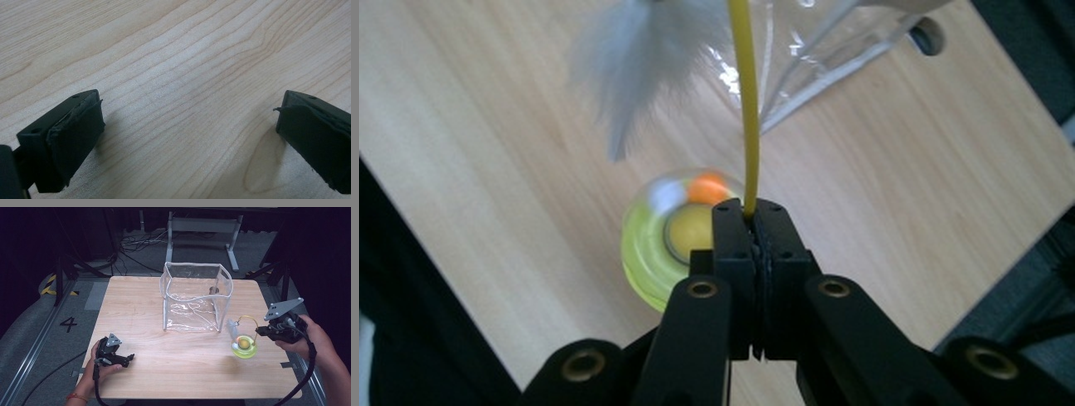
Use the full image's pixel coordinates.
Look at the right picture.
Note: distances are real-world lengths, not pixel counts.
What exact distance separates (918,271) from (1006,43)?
4.764 ft

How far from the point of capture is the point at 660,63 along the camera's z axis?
0.33 m

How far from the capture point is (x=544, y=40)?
309 mm

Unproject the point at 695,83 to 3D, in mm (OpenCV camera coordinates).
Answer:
(-19, -108, 334)

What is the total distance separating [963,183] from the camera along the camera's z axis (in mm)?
383

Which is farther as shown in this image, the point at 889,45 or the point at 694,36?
the point at 889,45

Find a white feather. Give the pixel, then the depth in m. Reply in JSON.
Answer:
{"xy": [635, 65], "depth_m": 0.324}

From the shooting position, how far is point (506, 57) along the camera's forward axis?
300 millimetres

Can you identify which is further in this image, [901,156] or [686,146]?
[901,156]

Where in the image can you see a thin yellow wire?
(746, 94)

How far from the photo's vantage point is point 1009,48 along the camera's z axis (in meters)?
1.33

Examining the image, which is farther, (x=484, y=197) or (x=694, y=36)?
(x=694, y=36)

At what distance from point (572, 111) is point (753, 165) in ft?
0.81

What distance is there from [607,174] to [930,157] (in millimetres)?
322

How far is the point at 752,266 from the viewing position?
3.21 inches

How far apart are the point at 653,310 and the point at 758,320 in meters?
0.22

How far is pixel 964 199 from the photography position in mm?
381

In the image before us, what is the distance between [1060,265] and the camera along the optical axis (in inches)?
47.98

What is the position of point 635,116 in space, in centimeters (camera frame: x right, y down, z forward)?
(-7.0, -7.5, 31.6)
